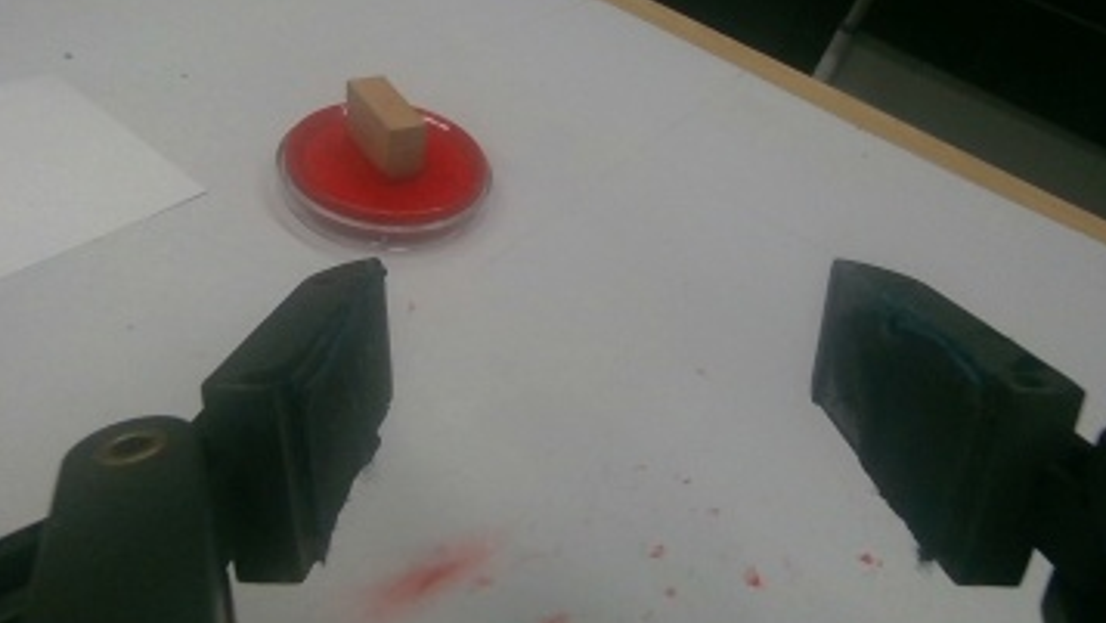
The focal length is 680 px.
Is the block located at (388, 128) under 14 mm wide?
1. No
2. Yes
1.
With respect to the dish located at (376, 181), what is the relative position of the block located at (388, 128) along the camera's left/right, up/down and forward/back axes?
8 mm to the right, 16 mm up, 15 mm back.
